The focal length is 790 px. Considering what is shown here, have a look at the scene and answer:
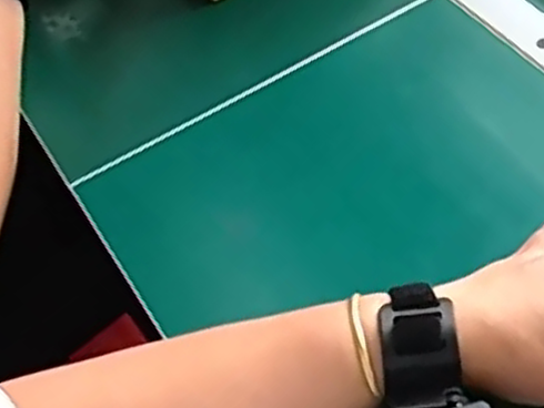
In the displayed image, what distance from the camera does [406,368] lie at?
1.130 ft

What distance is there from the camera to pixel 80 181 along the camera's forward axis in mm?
523

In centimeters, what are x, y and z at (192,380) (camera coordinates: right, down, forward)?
(-3.3, 7.9, 36.6)

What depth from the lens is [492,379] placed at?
34.5cm

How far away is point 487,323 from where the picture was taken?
34.2 centimetres

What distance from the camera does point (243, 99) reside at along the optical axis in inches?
21.57

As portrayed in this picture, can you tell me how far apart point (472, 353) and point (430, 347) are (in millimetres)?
19

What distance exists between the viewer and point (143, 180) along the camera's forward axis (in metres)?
0.548

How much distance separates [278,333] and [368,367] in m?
0.044

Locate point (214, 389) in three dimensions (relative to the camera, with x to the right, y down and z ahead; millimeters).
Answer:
(-24, 83, 363)

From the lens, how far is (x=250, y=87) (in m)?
0.547

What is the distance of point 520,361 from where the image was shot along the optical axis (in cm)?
33.9

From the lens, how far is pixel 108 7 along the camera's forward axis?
2.407ft

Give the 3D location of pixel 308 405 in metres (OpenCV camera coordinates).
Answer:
(0.017, 0.092, 0.363)
